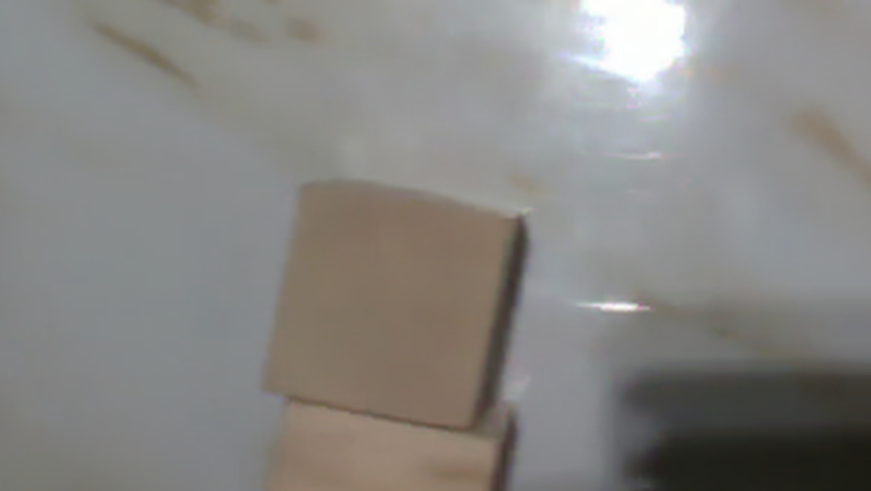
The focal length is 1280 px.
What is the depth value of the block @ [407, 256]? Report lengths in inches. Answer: About 11.3 inches.
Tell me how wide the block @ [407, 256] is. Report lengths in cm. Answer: About 5.0 centimetres.
